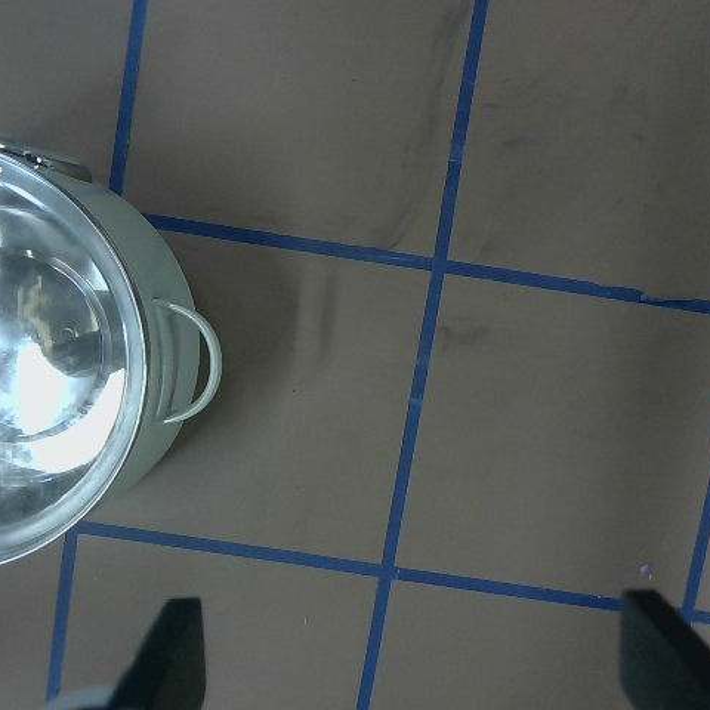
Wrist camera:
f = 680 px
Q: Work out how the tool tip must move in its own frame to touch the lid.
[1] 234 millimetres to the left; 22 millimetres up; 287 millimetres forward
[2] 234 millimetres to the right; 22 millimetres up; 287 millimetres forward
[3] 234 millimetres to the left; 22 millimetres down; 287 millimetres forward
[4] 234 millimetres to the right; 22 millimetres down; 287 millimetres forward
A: 1
